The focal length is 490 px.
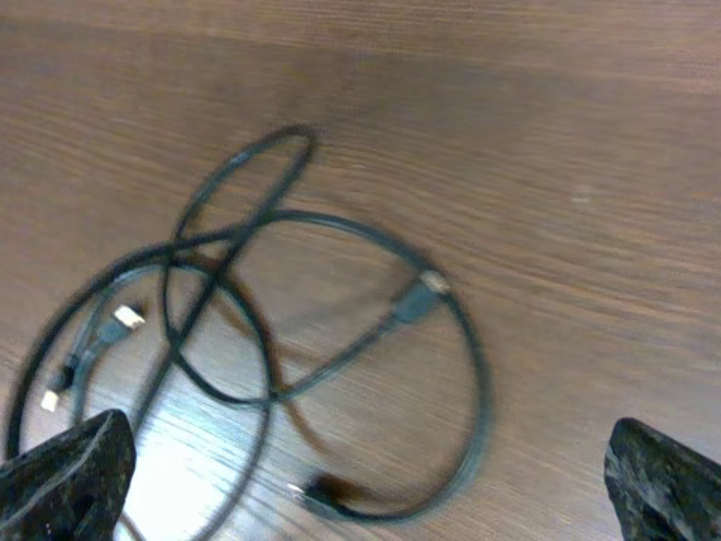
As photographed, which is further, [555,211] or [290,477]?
[290,477]

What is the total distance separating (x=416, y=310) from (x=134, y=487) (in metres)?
0.232

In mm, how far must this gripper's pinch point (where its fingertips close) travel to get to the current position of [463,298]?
147

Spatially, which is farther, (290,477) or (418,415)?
(290,477)

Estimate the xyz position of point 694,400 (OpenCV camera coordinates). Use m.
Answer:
(0.135, 0.052, 0.191)

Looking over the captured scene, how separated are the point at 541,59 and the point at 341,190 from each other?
4.52 inches

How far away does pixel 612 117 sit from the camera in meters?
0.205

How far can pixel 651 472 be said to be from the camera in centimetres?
8.0

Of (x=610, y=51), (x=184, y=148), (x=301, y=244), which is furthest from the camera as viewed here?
(x=184, y=148)

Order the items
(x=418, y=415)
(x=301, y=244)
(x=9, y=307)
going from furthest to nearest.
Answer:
(x=9, y=307) > (x=301, y=244) > (x=418, y=415)

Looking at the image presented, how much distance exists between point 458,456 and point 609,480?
145mm

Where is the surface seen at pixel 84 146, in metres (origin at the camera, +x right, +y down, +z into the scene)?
(-0.196, -0.088, 0.351)

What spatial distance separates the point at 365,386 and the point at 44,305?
0.871ft

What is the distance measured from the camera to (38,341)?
1.213ft

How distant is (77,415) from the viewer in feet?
1.148

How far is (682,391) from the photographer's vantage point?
19.3cm

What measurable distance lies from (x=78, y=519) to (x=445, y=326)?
0.587 ft

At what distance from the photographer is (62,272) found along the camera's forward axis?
35.9 cm

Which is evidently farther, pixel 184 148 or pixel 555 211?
pixel 184 148

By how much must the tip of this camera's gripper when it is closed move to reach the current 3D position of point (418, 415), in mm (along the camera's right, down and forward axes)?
(26, 37, 146)

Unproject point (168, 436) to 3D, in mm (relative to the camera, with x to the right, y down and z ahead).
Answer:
(-121, 105, 312)

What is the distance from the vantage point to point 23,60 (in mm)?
383

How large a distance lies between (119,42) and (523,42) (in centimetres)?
27.2

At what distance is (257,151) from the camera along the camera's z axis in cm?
28.5

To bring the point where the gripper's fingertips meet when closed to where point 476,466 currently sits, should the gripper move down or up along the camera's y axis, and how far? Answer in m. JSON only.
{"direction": "down", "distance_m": 0.058}

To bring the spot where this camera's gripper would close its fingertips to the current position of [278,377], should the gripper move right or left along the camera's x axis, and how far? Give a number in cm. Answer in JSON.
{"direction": "left", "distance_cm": 4.8}

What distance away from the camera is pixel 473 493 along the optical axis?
0.229 metres
